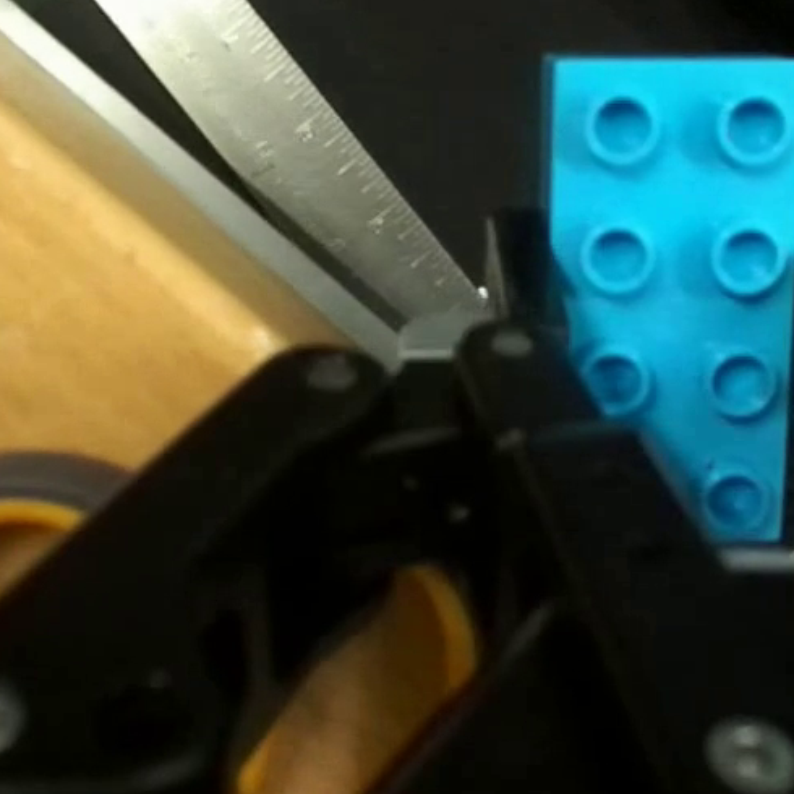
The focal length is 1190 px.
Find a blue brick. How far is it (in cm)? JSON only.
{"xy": [676, 130], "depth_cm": 14.9}
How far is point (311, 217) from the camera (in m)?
0.284
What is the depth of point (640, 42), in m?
0.284
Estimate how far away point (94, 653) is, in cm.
8.2
